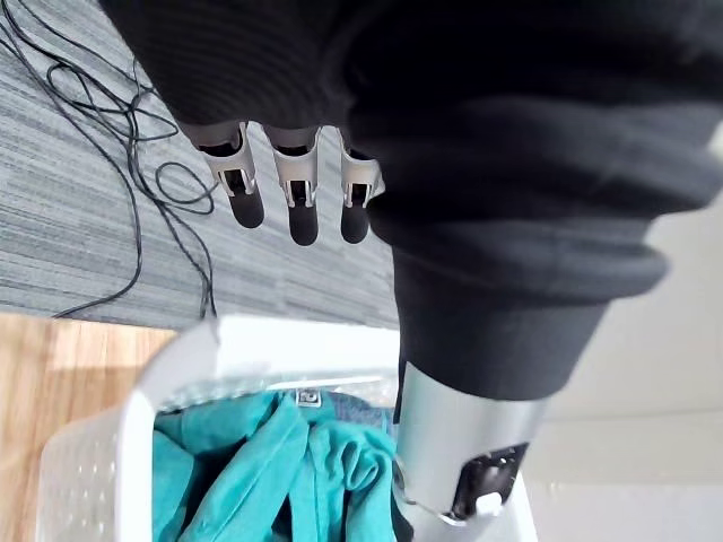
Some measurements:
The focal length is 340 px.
* **the point at <101, 424> distance to camera (cm):** 11.0
* **depth to the point at <259, 90> (cm):** 7.5
* **depth to the point at <285, 71> (cm):** 6.6
* **Euclidean the point at <285, 71>–the point at <367, 169> (cm):** 7.4
* **the point at <71, 442> depth (cm):** 12.5
